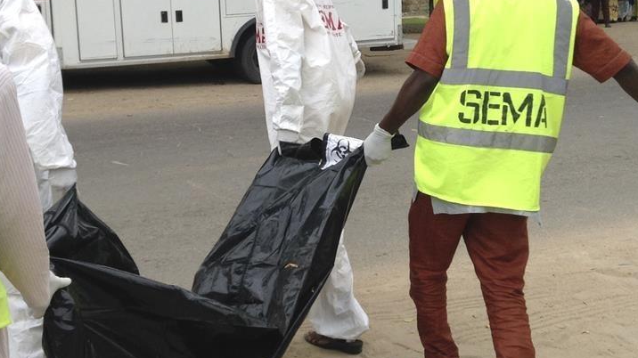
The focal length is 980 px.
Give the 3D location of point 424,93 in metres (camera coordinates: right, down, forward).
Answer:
(0.37, -0.30, 3.50)

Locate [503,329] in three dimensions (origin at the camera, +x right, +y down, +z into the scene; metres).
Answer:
(0.65, 0.53, 3.54)

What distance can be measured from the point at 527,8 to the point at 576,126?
20.9 feet

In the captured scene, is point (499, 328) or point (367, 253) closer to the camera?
point (499, 328)

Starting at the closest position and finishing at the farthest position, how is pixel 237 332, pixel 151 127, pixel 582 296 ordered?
pixel 237 332
pixel 582 296
pixel 151 127

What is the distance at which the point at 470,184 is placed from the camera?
3497 mm

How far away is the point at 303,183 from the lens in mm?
3783

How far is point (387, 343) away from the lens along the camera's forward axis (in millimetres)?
4469

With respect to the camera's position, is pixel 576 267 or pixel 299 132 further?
pixel 576 267

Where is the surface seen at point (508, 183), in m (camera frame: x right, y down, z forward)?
(0.66, 0.01, 3.48)

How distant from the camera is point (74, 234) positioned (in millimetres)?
3226

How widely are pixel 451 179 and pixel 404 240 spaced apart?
2594 mm

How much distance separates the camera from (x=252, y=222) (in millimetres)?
3760

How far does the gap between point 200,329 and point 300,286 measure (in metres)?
0.45

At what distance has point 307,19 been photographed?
4.17 meters

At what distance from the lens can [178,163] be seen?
808 centimetres

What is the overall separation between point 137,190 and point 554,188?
3072mm

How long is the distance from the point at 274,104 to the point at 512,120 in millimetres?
1143

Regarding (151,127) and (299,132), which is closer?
(299,132)

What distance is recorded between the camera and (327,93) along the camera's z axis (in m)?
4.22

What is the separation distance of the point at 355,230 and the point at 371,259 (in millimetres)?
597

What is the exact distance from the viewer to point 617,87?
1165 cm

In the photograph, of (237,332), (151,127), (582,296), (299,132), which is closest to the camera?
(237,332)
